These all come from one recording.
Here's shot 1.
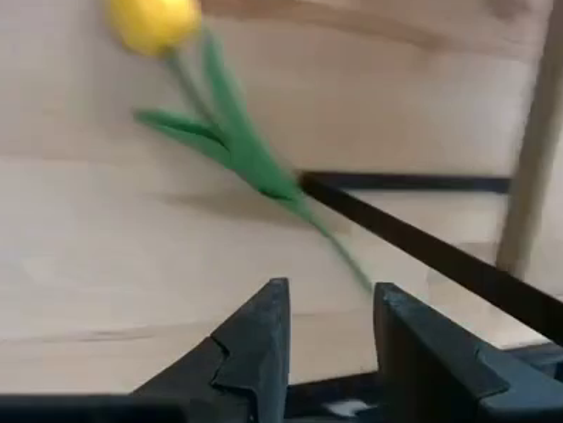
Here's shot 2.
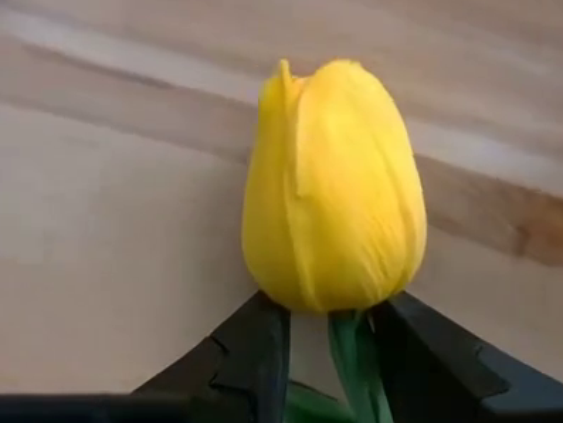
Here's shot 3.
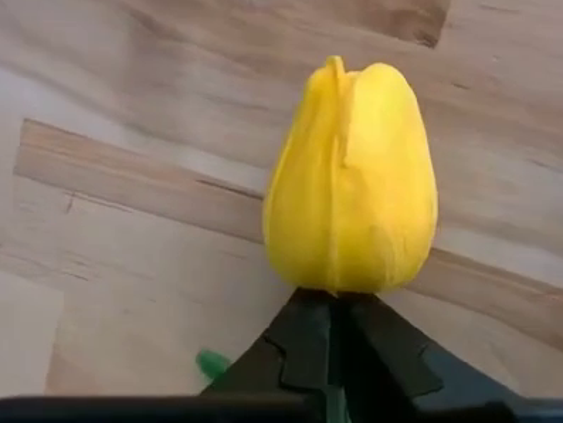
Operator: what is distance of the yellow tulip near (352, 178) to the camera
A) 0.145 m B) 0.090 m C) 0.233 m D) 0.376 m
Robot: B
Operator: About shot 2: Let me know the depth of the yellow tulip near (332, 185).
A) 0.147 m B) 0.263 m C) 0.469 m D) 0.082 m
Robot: D
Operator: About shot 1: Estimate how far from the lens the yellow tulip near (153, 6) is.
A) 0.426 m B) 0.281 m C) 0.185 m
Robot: C
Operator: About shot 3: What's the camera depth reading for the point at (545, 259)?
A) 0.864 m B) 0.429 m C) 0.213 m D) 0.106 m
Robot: D
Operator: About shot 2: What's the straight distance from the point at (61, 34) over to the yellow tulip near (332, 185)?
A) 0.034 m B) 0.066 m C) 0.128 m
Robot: B
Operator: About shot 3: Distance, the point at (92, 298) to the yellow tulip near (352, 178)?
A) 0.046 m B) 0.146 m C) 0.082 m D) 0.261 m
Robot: C
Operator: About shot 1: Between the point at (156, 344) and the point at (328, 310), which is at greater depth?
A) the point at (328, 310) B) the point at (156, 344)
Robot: A
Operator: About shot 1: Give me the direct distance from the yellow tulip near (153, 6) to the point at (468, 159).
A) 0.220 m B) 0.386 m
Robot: A
